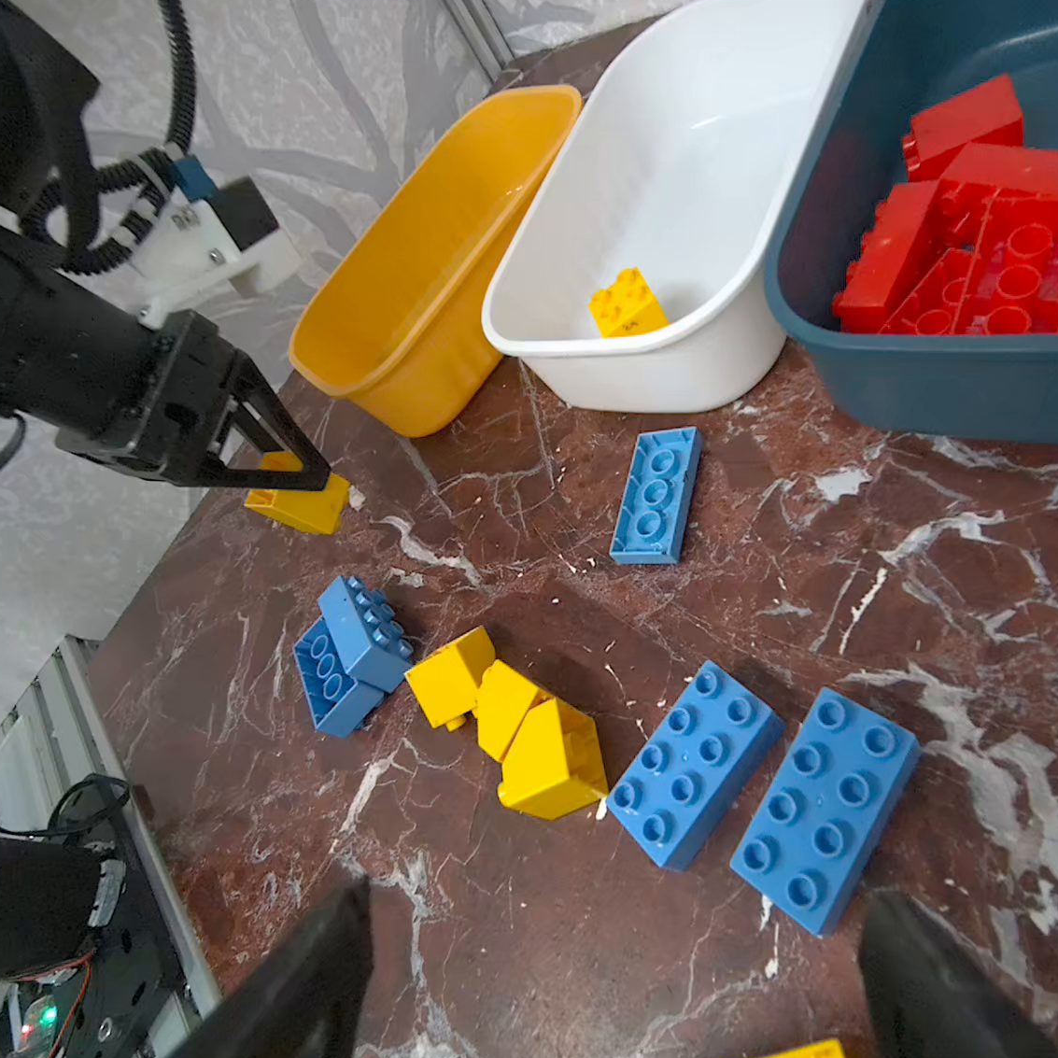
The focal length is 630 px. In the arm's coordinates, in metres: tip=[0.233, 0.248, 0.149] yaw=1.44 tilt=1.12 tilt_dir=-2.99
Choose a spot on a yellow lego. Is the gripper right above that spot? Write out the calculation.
Yellow lego: pixel (626, 310)
Going straight down, the gripper lands at: (823, 958)
Offset right in the picture ≈ -0.036 m
Offset up in the picture ≈ 0.264 m
Picture right, in the arm's axes = (cos(yaw), sin(yaw)) = (cos(1.44), sin(1.44)) = (0.130, 0.991)
Picture up, in the arm's axes = (-sin(yaw), cos(yaw)) = (-0.991, 0.130)
Move = offset right × picture right + offset up × picture up = -0.036 × (0.130, 0.991) + 0.264 × (-0.991, 0.130) = (-0.266, -0.001) m
Goal = tip + move = (0.233, 0.248) + (-0.266, -0.001) = (-0.033, 0.247) m
Distance to move = √((-0.266)² + (-0.001)²) = 0.266 m
Lined up (within 0.02 m)? 0.266 ≥ 0.02, so no
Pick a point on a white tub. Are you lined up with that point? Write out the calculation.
White tub: pixel (670, 177)
Going straight down, the gripper lands at: (823, 958)
Offset right in the picture ≈ -0.016 m
Offset up in the picture ≈ 0.418 m
Picture right, in the arm's axes = (cos(yaw), sin(yaw)) = (cos(1.44), sin(1.44)) = (0.130, 0.991)
Picture up, in the arm's axes = (-sin(yaw), cos(yaw)) = (-0.991, 0.130)
Move = offset right × picture right + offset up × picture up = -0.016 × (0.130, 0.991) + 0.418 × (-0.991, 0.130) = (-0.416, 0.038) m
Goal = tip + move = (0.233, 0.248) + (-0.416, 0.038) = (-0.183, 0.286) m
Distance to move = √((-0.416)² + 0.038²) = 0.418 m
Lined up (within 0.02 m)? 0.418 ≥ 0.02, so no
